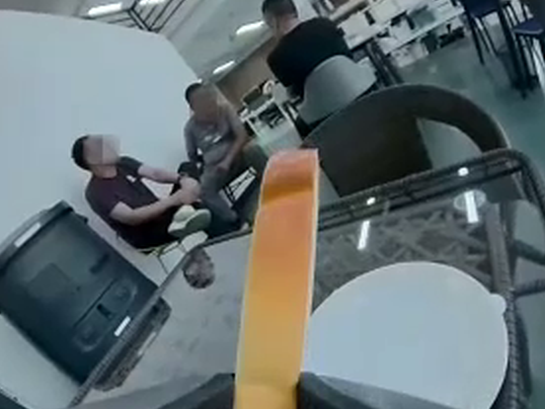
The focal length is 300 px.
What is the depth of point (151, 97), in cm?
256.5
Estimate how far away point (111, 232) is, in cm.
176.6
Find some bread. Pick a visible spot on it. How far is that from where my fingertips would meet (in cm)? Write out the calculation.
Where the fingertips would meet: pixel (243, 370), depth ≈ 10.7 cm
Bread: pixel (273, 299), depth ≈ 10.6 cm
Ahead = object depth − fingertip depth = 10.6 − 10.7 = -0.1 cm
Right of the fingertips ≈ 1.1 cm
Down from the fingertips ≈ -2.8 cm
Straight-line distance = √(ahead² + right² + down²) = √((-0.1)² + 1.1² + (-2.8)²) = 3.0 cm
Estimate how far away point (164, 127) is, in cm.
257.7
